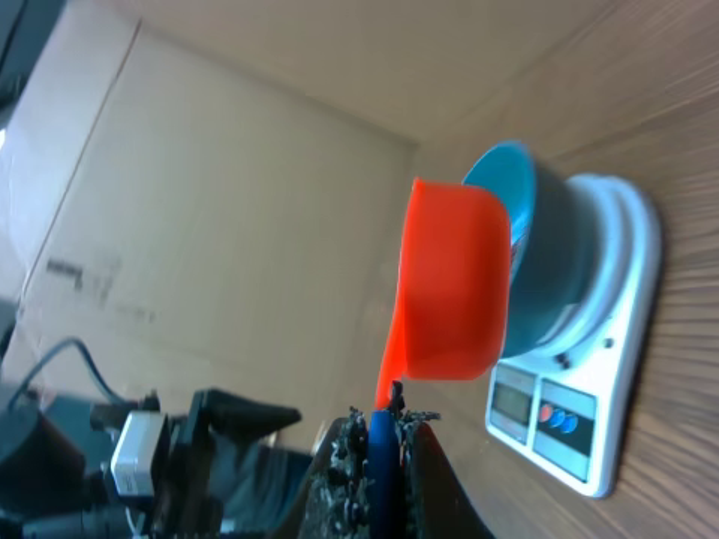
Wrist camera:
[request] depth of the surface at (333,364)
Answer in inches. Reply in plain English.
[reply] From the viewpoint of this photo, the surface at (333,364) is 45.7 inches away.
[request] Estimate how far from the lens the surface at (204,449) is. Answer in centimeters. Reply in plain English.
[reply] Along the camera's viewing axis, the surface at (204,449) is 40.4 centimeters out.
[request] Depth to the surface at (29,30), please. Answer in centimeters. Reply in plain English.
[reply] Seen from the camera, the surface at (29,30) lies at a depth of 285.7 centimeters.
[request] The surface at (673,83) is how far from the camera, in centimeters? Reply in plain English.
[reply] From where the picture was taken, the surface at (673,83) is about 35.0 centimeters away.
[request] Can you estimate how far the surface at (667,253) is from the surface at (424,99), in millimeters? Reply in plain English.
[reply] Measured point to point, the surface at (424,99) and the surface at (667,253) are 644 millimeters apart.
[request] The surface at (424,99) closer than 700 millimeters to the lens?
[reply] no
